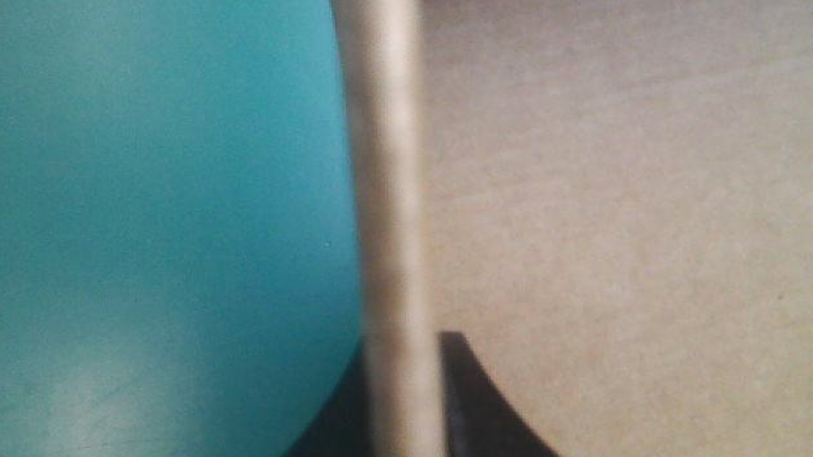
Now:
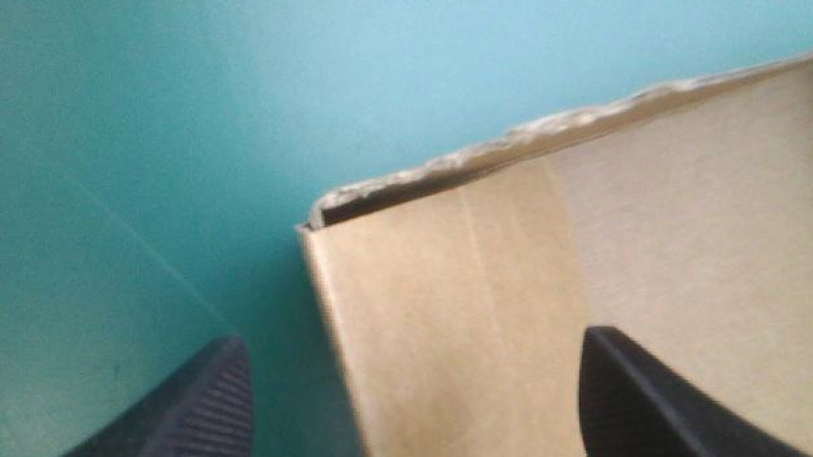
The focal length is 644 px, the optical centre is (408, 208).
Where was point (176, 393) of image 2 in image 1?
on the gripper
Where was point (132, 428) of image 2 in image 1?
on the gripper
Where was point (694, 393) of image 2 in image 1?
on the gripper
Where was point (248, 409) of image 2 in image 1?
on the gripper
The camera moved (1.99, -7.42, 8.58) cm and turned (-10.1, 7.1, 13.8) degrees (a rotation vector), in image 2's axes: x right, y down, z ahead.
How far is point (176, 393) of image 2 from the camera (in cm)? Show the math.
Match in image 1: it moves with the camera, so can't triangulate
Depth ≈ 9.4 cm
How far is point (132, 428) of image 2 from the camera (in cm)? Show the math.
Match in image 1: it moves with the camera, so can't triangulate
Depth ≈ 8.6 cm
